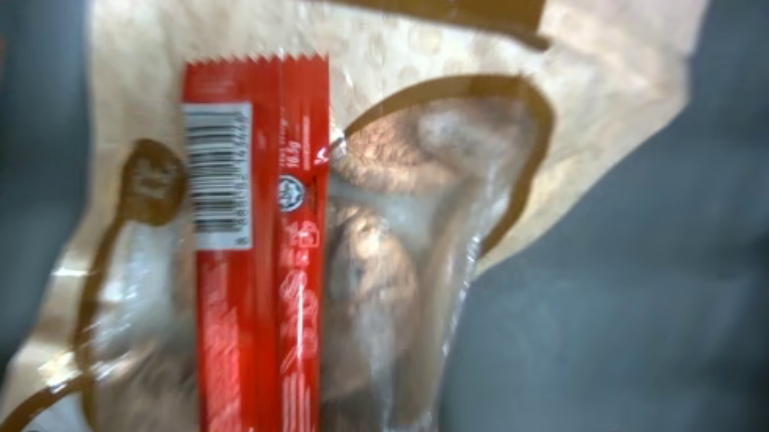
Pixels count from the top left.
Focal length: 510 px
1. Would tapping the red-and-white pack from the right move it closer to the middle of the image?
no
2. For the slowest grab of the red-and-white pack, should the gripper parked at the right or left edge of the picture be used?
right
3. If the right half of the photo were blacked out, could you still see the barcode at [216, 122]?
yes
